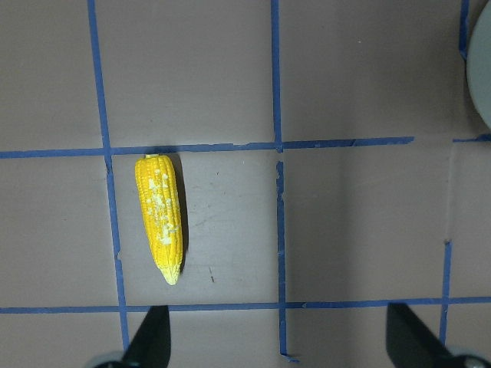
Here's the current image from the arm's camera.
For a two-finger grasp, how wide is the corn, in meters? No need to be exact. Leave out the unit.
0.05

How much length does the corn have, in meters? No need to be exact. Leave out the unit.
0.18

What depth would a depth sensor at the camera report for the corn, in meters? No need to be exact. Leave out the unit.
0.45

